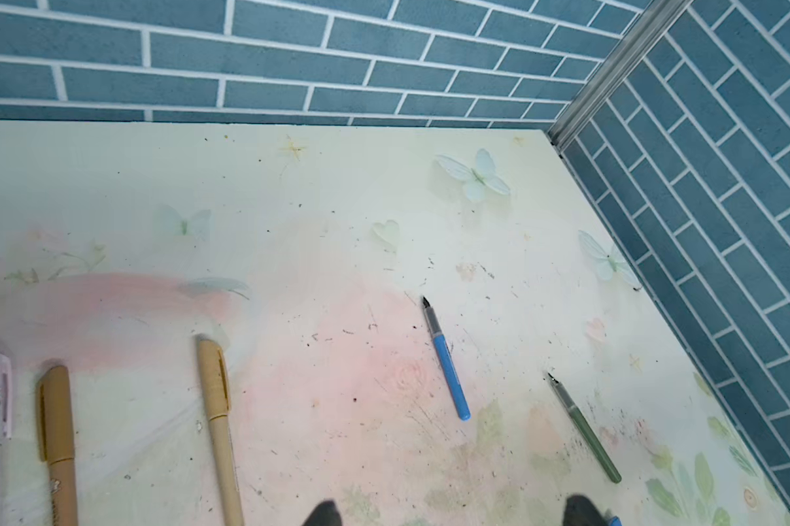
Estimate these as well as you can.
> If you push the dark green pen located at (564, 398) toward the centre of the photo, on which side of it are you, right or left?
right
> Someone behind the camera is looking at the gold pen located at (215, 384). Which way should they turn their head to see the blue pen located at (433, 325), right or left?
right
> If x runs from the photo's left edge rightward, is the dark green pen located at (564, 398)'s x minus the blue pen located at (433, 325)'s x negative?
no
> Flicking between left and right images of a stereo camera here, which would appear to jump more: the gold pen located at (215, 384) or the dark green pen located at (564, 398)?
the gold pen
> Which wording, closer to or farther from, turns 'the gold pen located at (215, 384) is ___ the lens than the dark green pen located at (564, 398)' into an incorrect statement?
farther from
